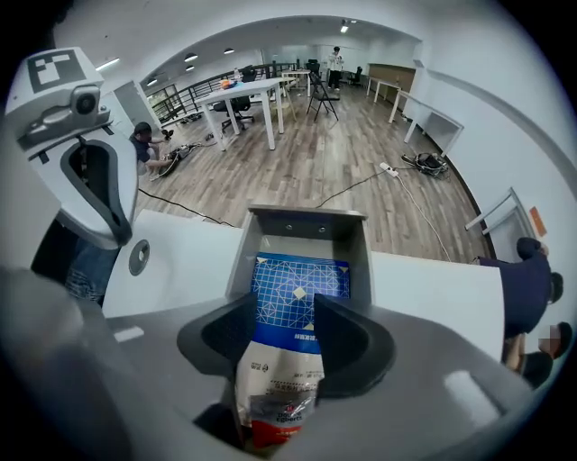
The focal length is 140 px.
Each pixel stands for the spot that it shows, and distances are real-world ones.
Straight-line distance, the spot at x=206, y=146 to the spot at x=258, y=138: 90 cm.
From the lens, the spot at x=337, y=163 is about 141 cm away.
The direct distance between the spot at x=253, y=275 and the spot at x=296, y=115 works out to 310 cm.
Of the spot at x=218, y=152 and the spot at x=296, y=115, nearest the camera position is the spot at x=218, y=152.
The estimated distance from the spot at x=218, y=152 to the spot at x=337, y=163 is 164 cm.
Relative to the camera, the spot at x=258, y=138 sits at a depth of 183 cm.
